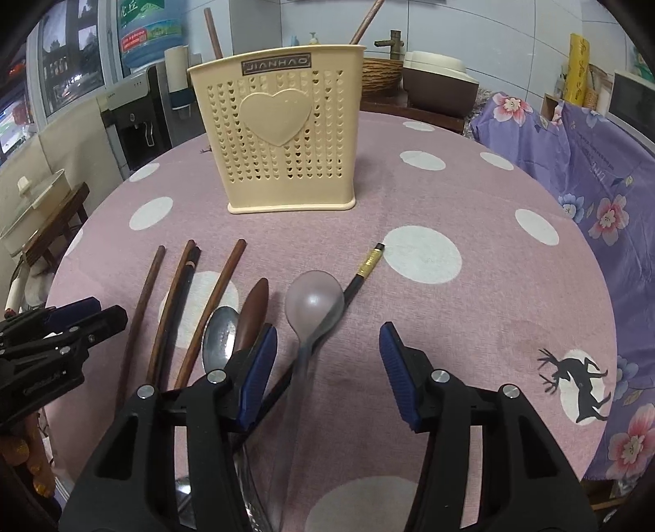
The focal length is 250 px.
distant one of the spot at column 370, row 312, the spot at column 123, row 202 ... the spot at column 123, row 202
distant one of the spot at column 241, row 253, the spot at column 319, row 315 ... the spot at column 241, row 253
distant one of the spot at column 404, row 139, the spot at column 162, row 328 ... the spot at column 404, row 139
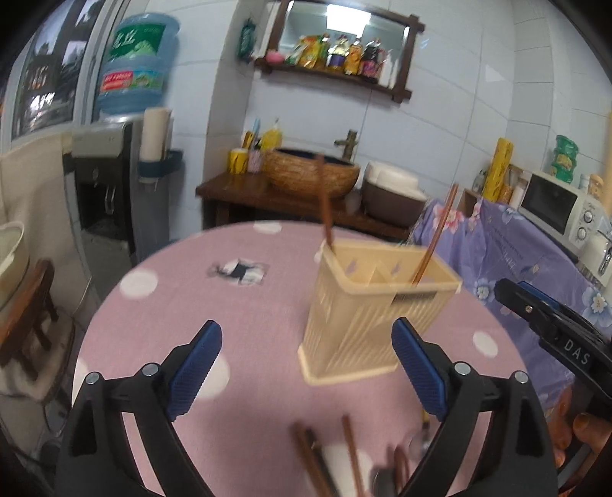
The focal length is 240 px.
distant one of the spot at column 316, row 63, the spot at column 118, row 267 ... the spot at column 316, row 63
distant one of the spot at column 473, row 188, the spot at column 124, row 156 ... the spot at column 473, row 188
distant one of the spot at column 310, row 279, the spot at column 393, row 300 ... the spot at column 310, row 279
